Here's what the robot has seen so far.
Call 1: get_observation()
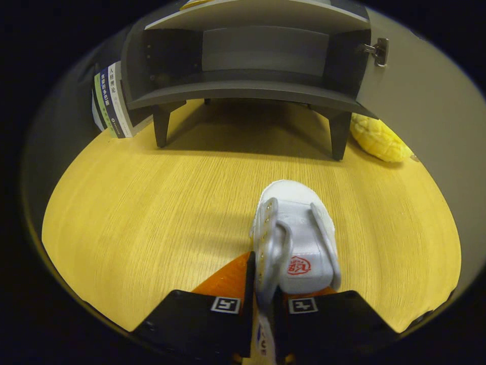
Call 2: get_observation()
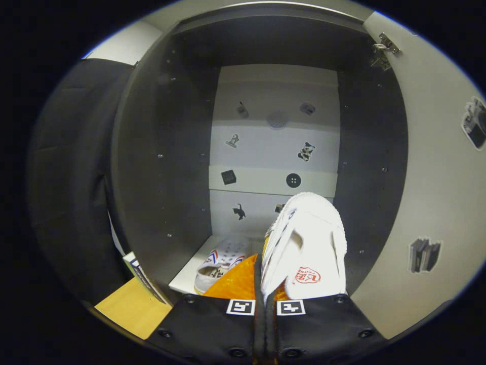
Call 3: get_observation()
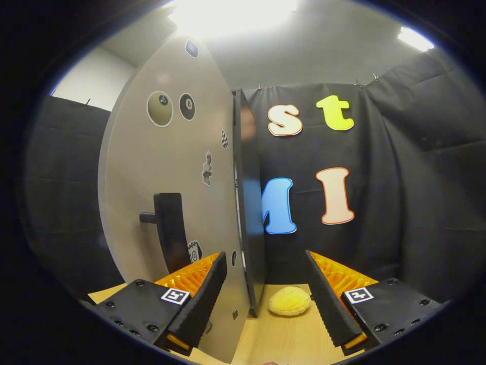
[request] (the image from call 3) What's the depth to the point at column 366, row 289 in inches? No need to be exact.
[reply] 2 inches.
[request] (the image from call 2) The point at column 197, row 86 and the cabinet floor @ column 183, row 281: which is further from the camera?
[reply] The point at column 197, row 86.
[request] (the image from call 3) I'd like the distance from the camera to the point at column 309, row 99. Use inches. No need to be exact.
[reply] 32 inches.
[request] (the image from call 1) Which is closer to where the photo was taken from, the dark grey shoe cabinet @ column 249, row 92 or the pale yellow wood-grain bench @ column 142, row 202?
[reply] The dark grey shoe cabinet.
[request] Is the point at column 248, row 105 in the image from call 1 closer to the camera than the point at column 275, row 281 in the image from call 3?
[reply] Yes.
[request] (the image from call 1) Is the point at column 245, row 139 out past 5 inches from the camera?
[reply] Yes.
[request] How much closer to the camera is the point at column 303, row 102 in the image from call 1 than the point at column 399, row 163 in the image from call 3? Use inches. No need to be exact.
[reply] 14 inches.
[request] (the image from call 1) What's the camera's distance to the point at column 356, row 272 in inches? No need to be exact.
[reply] 5 inches.
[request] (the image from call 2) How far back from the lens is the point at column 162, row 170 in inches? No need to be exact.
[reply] 11 inches.
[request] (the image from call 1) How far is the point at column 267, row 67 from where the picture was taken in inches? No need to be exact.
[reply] 14 inches.
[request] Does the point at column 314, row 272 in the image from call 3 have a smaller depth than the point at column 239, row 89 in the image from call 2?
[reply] Yes.
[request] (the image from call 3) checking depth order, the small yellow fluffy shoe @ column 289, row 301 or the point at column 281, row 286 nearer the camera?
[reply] The small yellow fluffy shoe @ column 289, row 301.
